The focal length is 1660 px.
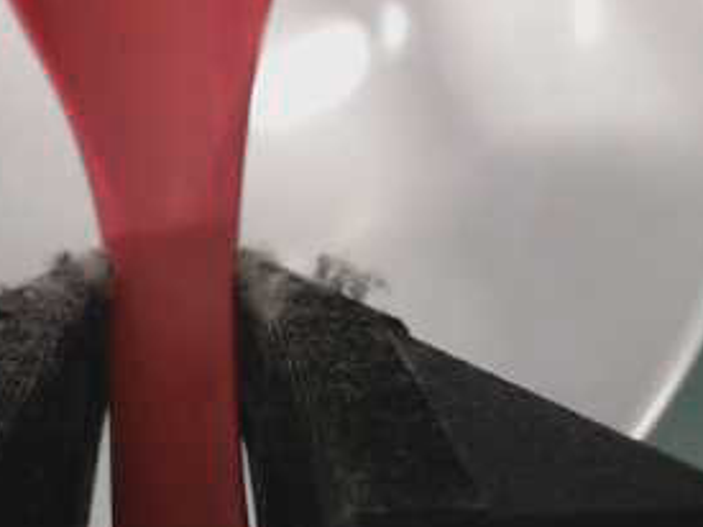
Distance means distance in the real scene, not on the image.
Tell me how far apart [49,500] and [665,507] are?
4.6cm

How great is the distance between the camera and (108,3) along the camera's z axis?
153 millimetres

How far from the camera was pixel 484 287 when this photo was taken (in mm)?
202

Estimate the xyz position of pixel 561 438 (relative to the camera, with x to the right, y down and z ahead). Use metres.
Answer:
(0.012, 0.010, 0.097)

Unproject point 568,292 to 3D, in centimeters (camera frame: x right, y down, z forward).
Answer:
(2.4, 0.3, 19.0)

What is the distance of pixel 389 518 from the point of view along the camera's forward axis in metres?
0.08

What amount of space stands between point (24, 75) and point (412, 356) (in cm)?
11.8

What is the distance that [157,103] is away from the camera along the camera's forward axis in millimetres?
150

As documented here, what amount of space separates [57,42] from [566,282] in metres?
0.07

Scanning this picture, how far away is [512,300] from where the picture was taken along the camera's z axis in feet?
0.65

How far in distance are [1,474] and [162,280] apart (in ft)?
0.17

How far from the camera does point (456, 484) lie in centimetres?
8.8

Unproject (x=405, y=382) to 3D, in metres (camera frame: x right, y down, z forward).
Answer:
(0.003, 0.008, 0.109)

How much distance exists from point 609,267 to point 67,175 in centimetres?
7.9

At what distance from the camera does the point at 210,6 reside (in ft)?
0.50

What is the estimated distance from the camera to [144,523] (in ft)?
0.44

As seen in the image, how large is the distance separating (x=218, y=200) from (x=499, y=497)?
6.6 centimetres

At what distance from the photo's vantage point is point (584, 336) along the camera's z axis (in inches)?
7.35
